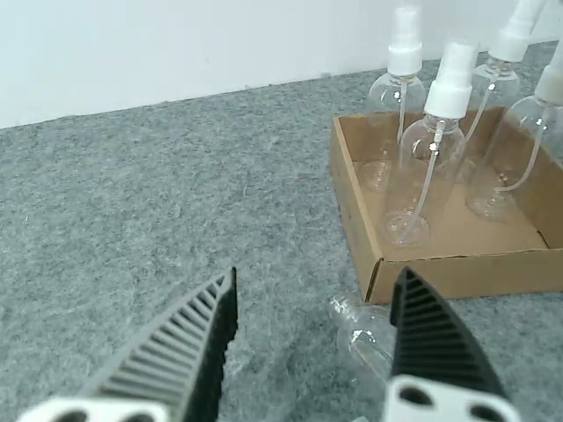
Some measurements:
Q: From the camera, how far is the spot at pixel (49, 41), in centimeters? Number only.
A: 38.9
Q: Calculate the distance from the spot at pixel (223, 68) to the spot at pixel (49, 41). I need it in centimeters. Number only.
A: 17.3
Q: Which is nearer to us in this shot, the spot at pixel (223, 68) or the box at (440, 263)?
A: box at (440, 263)
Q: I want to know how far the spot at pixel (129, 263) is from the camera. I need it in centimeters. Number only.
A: 29.7
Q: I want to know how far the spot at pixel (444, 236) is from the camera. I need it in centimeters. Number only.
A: 30.6
